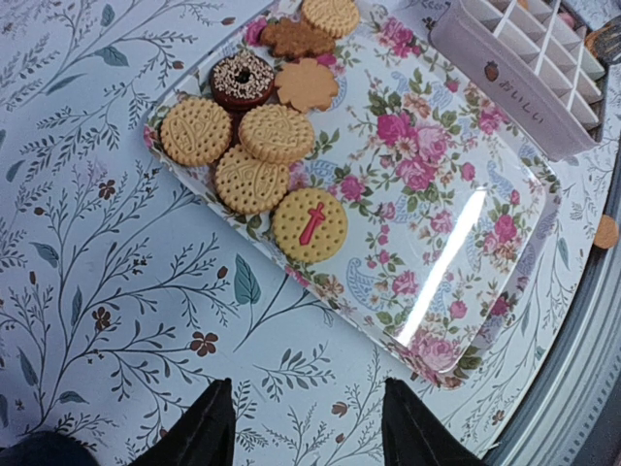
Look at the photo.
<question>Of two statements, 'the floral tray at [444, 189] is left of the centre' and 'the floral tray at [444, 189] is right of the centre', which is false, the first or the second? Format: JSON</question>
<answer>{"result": "the first"}</answer>
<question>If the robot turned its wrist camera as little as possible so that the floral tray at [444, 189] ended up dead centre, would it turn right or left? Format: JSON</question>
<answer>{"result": "right"}</answer>
